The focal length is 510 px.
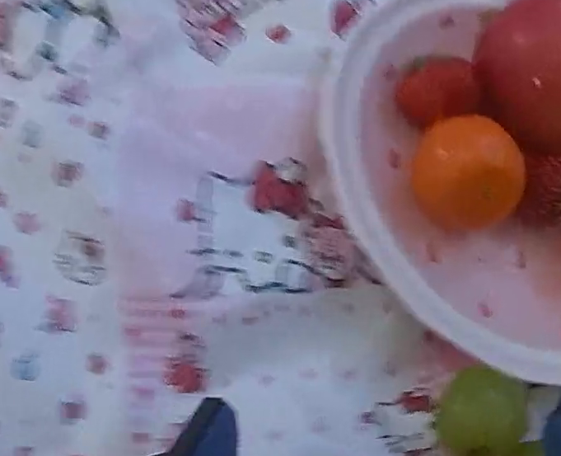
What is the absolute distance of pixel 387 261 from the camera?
16.6 centimetres

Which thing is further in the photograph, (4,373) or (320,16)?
(320,16)

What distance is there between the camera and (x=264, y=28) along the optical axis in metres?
0.21

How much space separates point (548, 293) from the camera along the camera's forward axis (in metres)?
0.19

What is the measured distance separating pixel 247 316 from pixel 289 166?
0.193ft

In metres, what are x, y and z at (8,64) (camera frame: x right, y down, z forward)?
(-0.119, -0.070, 0.187)

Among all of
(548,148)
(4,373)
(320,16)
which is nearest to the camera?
(4,373)

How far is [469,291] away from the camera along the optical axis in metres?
0.18

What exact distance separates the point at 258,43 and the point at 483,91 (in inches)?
3.75

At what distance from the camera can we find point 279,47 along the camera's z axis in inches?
8.08

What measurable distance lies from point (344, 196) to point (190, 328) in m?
0.07

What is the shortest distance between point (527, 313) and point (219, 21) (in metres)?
0.18

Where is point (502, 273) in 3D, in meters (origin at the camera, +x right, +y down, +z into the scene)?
(0.090, 0.018, 0.194)

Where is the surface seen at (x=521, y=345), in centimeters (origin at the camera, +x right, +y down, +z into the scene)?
(8.7, 4.2, 16.7)

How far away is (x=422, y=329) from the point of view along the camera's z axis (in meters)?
0.18

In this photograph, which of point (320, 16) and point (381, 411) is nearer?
point (381, 411)

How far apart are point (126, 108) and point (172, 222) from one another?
49mm

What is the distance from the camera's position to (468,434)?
0.14 metres

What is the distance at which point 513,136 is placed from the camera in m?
0.19

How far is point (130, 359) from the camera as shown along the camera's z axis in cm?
16.7

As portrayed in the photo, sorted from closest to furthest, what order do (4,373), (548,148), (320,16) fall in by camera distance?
(4,373) < (548,148) < (320,16)

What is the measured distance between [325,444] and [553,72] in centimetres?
15.8

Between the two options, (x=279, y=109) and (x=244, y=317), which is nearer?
(x=244, y=317)
